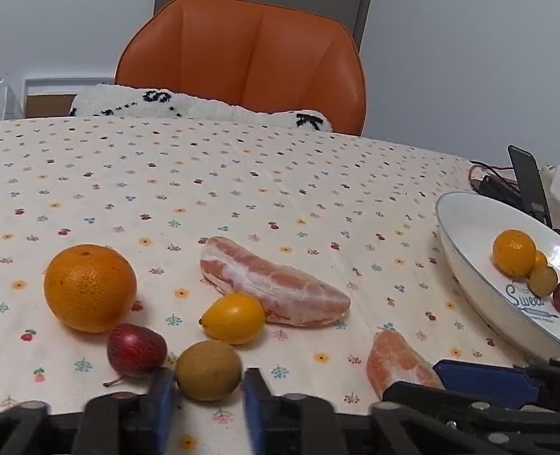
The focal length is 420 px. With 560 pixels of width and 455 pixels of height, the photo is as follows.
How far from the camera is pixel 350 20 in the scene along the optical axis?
165.7cm

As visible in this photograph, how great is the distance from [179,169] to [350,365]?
8.73 inches

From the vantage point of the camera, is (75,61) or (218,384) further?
(75,61)

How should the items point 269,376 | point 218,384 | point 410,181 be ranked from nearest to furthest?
point 218,384, point 269,376, point 410,181

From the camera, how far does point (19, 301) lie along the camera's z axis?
0.577 ft

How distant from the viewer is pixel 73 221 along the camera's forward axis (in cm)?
24.5

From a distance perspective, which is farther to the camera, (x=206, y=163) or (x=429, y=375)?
(x=206, y=163)

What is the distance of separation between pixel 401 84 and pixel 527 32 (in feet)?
1.98

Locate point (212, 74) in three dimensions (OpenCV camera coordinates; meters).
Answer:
(-0.124, -0.306, 0.787)

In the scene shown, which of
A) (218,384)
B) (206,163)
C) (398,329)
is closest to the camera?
(218,384)

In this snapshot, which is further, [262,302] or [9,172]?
[9,172]

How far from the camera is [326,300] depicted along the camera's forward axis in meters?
0.21

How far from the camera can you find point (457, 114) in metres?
1.24

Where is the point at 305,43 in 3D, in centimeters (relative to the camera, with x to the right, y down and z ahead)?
(5.9, -35.9, 75.9)

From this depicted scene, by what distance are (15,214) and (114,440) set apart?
0.23 metres

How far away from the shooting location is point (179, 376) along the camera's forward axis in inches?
6.06

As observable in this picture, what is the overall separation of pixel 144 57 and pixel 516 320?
29.22 inches

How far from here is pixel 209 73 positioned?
0.78 metres

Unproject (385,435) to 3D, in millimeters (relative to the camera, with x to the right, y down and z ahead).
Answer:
(25, 44, 82)

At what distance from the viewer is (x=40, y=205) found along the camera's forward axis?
25.4cm

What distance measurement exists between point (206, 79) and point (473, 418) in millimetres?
783

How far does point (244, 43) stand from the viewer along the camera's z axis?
0.78 metres

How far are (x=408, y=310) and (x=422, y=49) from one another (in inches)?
54.81
